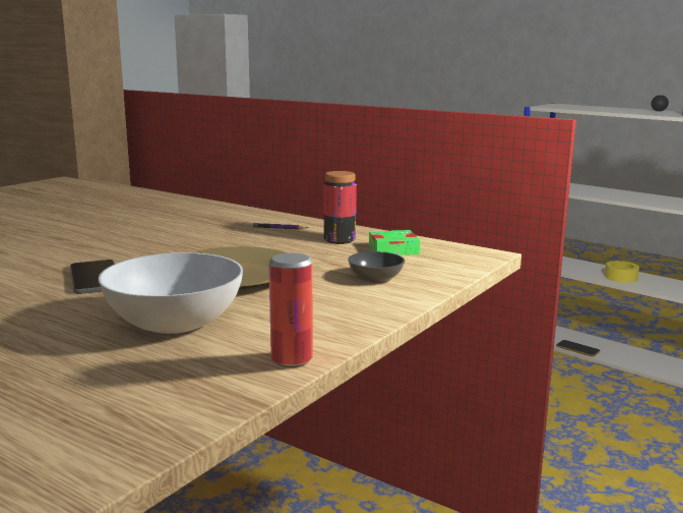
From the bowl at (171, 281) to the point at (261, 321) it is 165 mm.
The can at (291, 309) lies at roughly 873 mm from the camera.
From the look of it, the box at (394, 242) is 1361 mm from the camera.
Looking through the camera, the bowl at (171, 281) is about 1105 mm away.
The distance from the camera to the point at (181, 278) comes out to 1108 mm.
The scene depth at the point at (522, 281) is 1617 mm.
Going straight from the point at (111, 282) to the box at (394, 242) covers 541 mm.
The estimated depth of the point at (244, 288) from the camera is 1177 mm.
